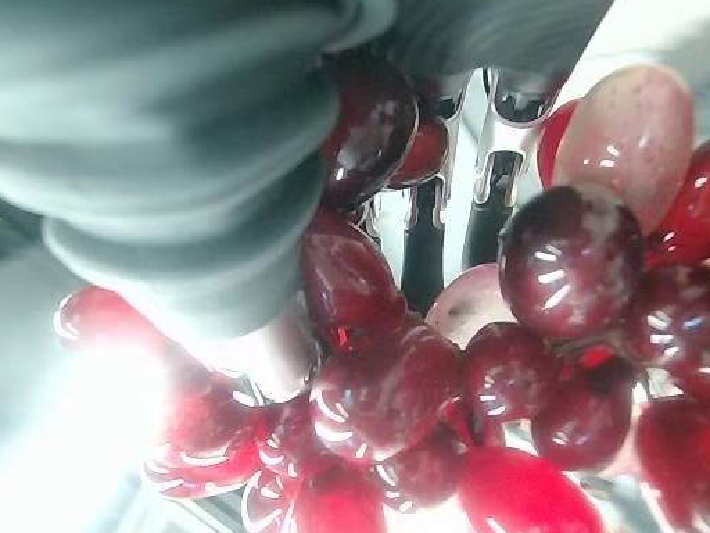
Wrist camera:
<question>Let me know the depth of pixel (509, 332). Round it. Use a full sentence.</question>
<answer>From the viewpoint of this photo, pixel (509, 332) is 8 cm away.</answer>
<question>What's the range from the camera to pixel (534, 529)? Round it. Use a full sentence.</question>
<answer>Pixel (534, 529) appears at a camera distance of 7 cm.</answer>
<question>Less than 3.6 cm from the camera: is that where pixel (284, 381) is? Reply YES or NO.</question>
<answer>NO</answer>
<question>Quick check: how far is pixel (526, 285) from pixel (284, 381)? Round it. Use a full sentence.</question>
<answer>Measured in 3D, the distance from pixel (526, 285) to pixel (284, 381) is 4 cm.</answer>
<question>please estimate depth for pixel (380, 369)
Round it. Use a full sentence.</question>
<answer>Pixel (380, 369) is at a depth of 7 cm.</answer>
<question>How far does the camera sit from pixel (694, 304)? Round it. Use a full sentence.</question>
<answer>The camera sees pixel (694, 304) at a depth of 7 cm.</answer>
